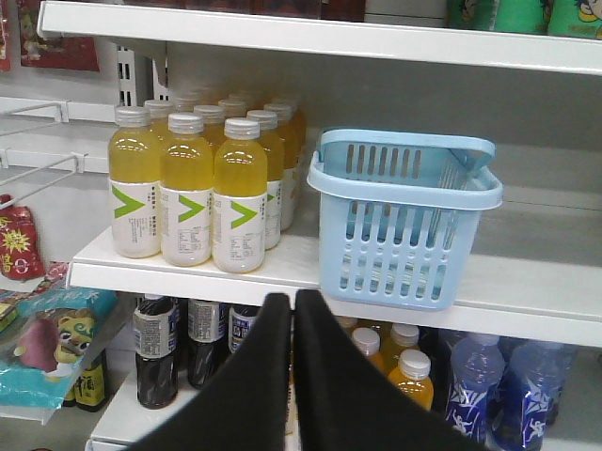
How much more forward travel do the fingers need to be level with the basket located at x=404, y=197? (in inches)

12.5 in.

Tell me the sideways offset of the basket located at x=404, y=197 relative to the end effector. (in inches)

Right by 4.6 in.

